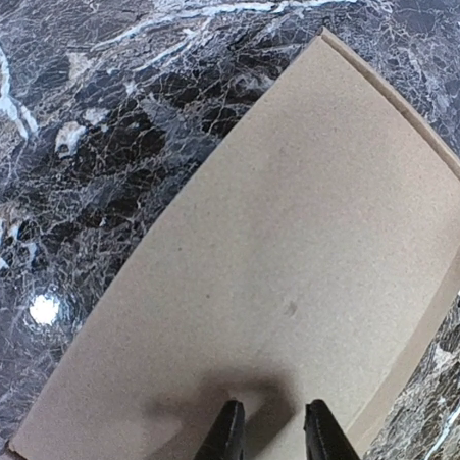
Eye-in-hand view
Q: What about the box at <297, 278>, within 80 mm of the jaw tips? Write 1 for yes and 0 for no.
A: 1
